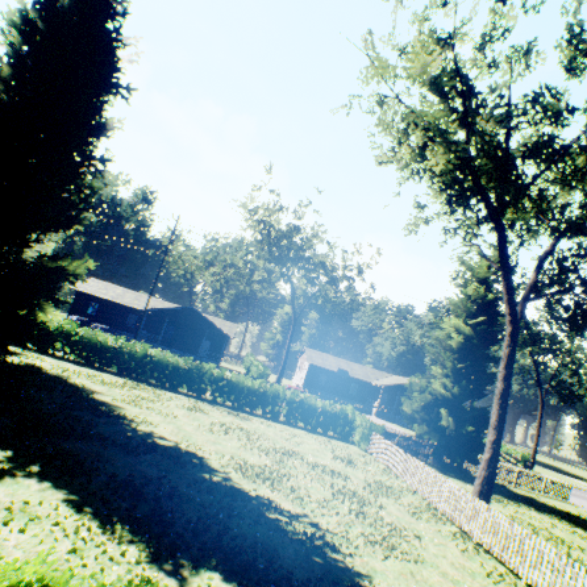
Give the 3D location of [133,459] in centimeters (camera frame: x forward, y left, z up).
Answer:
(1208, 456, -482)

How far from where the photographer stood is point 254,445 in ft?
60.4

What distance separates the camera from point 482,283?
31.4m

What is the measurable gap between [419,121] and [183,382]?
20.1 m

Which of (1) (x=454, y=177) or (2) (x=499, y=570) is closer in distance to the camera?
(2) (x=499, y=570)

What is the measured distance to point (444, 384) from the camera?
29.0 meters

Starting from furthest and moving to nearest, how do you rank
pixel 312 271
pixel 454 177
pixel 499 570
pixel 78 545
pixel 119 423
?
pixel 312 271
pixel 454 177
pixel 119 423
pixel 499 570
pixel 78 545

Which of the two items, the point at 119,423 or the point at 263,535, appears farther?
the point at 119,423

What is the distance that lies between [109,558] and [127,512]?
74.5 inches

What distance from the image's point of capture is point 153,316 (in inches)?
2226

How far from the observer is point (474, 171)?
18100mm

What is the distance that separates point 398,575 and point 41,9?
83.7 ft

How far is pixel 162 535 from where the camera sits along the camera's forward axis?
8192mm

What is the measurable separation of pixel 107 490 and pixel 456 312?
27.7 meters

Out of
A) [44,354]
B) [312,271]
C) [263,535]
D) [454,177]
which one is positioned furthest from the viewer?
[312,271]

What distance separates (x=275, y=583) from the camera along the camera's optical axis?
7.60 metres

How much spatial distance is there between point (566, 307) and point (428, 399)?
12.7 meters

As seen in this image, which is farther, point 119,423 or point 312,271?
point 312,271

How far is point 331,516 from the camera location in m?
12.2

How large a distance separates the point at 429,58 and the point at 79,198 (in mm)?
16380

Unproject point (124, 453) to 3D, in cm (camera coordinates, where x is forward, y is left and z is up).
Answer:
(1241, 495, -474)

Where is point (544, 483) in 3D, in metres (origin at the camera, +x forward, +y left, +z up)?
(31.04, -19.39, -14.74)

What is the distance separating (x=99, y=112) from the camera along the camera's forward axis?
2041 centimetres
